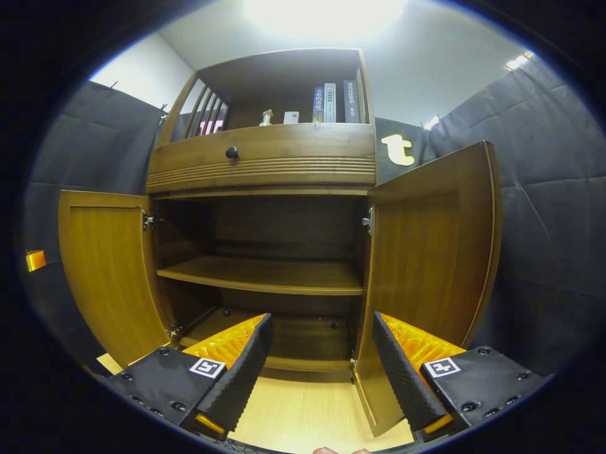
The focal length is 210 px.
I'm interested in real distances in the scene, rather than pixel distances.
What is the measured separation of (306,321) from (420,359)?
651 millimetres

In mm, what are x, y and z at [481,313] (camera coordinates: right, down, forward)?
(111, 63, 78)

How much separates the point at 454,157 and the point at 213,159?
40.3 centimetres

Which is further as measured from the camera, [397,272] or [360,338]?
[360,338]

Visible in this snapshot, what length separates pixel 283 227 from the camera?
68.5cm

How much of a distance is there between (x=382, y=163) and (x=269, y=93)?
0.74m

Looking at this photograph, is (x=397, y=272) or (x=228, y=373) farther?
(x=397, y=272)

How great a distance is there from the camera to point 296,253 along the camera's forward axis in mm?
682

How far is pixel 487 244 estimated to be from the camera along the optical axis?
83 millimetres

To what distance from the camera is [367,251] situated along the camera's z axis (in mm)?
349

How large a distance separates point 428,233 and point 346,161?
0.768 ft

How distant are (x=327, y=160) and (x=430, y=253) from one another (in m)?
0.26

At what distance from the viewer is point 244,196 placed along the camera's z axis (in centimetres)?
38.6

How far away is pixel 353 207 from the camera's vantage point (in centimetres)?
62.0

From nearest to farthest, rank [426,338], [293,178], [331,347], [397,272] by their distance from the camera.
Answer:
[426,338]
[397,272]
[293,178]
[331,347]

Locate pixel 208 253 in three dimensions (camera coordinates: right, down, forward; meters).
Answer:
(-0.353, 0.110, 0.688)

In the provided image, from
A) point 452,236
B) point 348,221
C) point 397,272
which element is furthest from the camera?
point 348,221

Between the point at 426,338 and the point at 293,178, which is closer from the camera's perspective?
the point at 426,338

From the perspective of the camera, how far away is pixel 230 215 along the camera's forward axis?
0.71 metres

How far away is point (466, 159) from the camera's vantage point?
9.7cm

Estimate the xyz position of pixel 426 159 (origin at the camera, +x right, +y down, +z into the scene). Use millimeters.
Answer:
(754, -486, 1021)

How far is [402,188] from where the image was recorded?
209 millimetres

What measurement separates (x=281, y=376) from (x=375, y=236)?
523 mm
